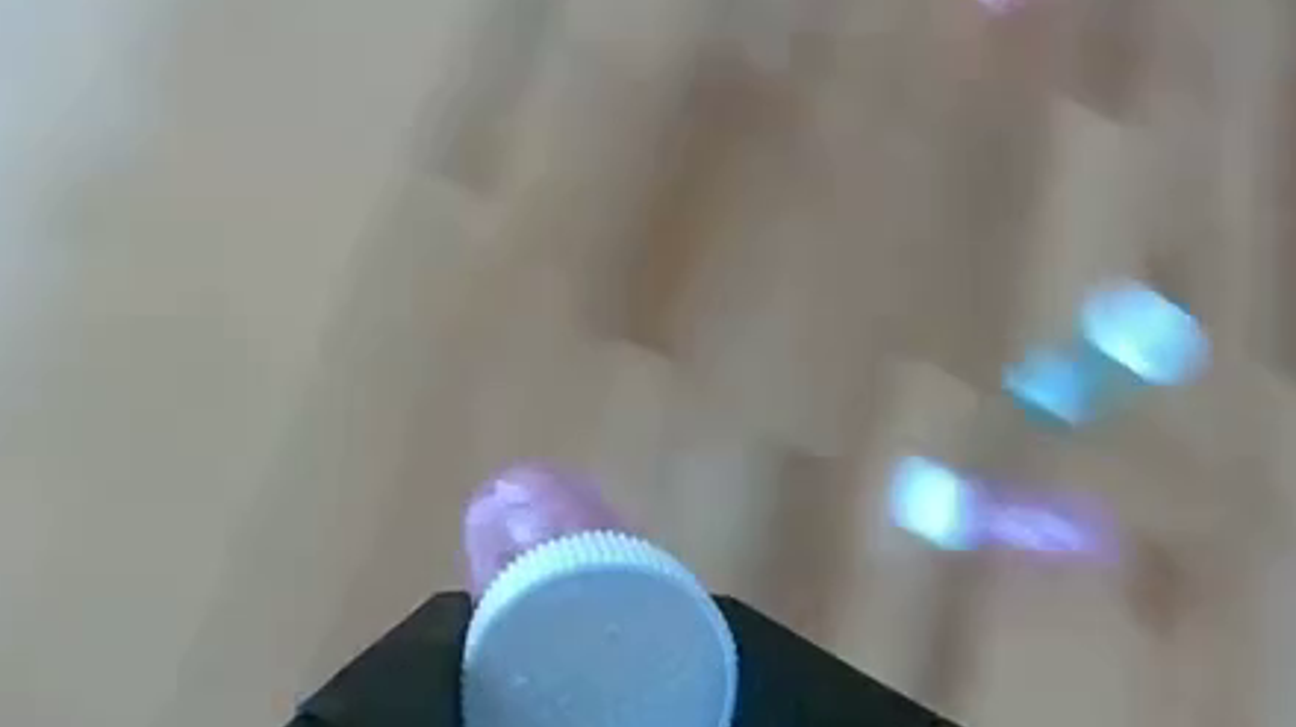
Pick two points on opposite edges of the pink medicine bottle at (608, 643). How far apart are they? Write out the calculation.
True size ≈ 2.5 cm
Opposite edges: (466, 643), (734, 643)
Size in pixels = 734 - 466 = 268 px
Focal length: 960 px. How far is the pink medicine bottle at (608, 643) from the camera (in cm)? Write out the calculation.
Depth = focal length * true size / size in pixels = 960 * 2.5 / 268 = 9.0 cm
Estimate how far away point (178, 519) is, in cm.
33.9
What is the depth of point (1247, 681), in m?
0.337
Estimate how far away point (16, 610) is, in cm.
32.7
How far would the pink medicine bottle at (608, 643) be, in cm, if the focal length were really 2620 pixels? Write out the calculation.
Depth = focal length * true size / size in pixels = 2620 * 2.5 / 268 = 24.4 cm
